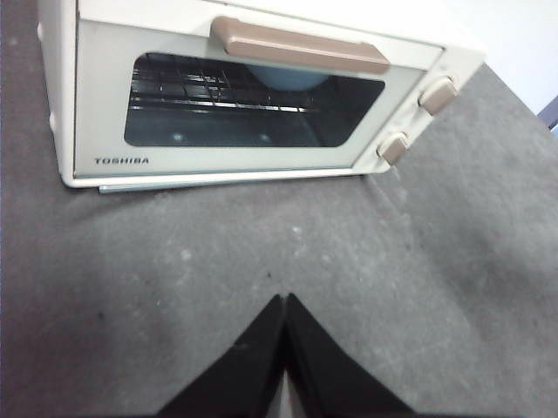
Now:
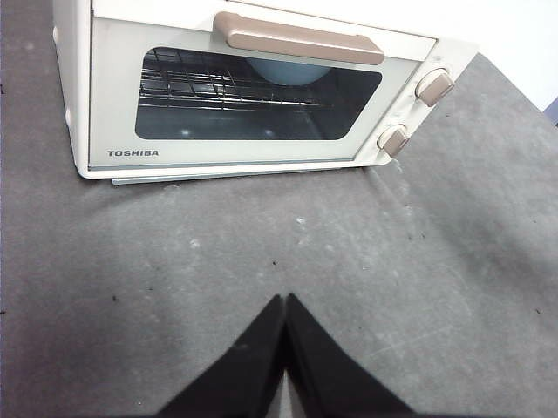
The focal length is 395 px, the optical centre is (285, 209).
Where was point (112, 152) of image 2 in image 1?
[99, 160]
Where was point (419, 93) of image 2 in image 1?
[422, 102]
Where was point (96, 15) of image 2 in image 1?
[82, 17]
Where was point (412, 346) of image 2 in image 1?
[410, 362]
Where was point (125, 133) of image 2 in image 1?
[113, 140]
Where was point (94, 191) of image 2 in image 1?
[80, 199]
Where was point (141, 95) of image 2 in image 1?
[131, 99]
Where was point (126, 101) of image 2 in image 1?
[115, 107]
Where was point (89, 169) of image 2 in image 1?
[74, 177]
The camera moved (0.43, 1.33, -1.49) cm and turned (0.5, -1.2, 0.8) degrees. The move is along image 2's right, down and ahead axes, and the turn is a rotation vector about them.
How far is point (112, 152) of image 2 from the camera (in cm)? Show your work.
In image 1: (99, 160)
Lens distortion: small
Without the rotation = (99, 160) rotated by (-0.5, 1.2, -0.8) degrees = (109, 166)
Shift in y = 166 - 152 = 14 px
Pixels from centre = 166 - 209 = -43 px
Depth = (focal length * move down - pixels from centre * move ahead) / shift = (395 * 1.33 - (-43) * (-1.49)) / 14 = (525.35 - 64.07) / 14 = 461.28 / 14 = 32.9 cm
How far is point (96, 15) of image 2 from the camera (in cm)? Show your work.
In image 1: (82, 17)
Lens distortion: small
Without the rotation = (82, 17) rotated by (-0.5, 1.2, -0.8) degrees = (91, 26)
Shift in y = 26 - 15 = 11 px
Pixels from centre = 26 - 209 = -183 px
Depth = (focal length * move down - pixels from centre * move ahead) / shift = (395 * 1.33 - (-183) * (-1.49)) / 11 = (525.35 - 272.67) / 11 = 252.68 / 11 = 23.0 cm
